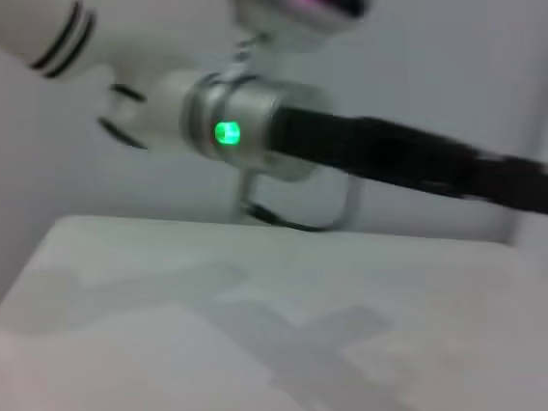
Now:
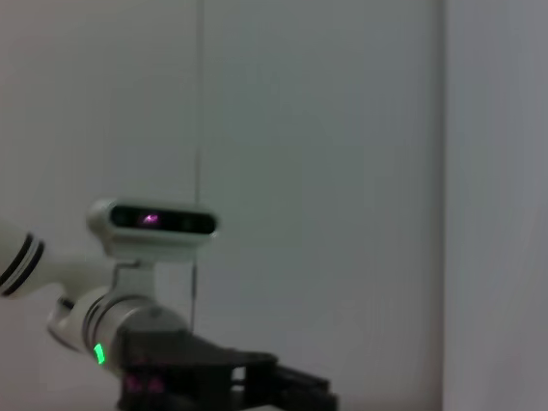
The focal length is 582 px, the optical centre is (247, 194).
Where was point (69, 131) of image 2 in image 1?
out of view
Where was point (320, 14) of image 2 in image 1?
out of view
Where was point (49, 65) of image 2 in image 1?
out of view
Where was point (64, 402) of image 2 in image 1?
[110, 194]
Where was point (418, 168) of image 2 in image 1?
out of view
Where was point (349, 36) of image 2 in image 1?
out of view
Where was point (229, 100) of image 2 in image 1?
out of view
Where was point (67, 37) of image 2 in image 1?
out of view
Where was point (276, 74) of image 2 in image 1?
out of view
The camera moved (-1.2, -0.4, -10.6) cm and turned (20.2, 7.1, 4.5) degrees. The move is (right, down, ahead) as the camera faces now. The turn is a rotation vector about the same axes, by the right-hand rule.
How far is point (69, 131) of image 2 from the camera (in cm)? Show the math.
Same point in image 1: out of view, so can't triangulate
Depth: about 76.5 cm
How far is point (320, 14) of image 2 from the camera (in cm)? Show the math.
Same point in image 1: out of view, so can't triangulate
Depth: about 81.6 cm
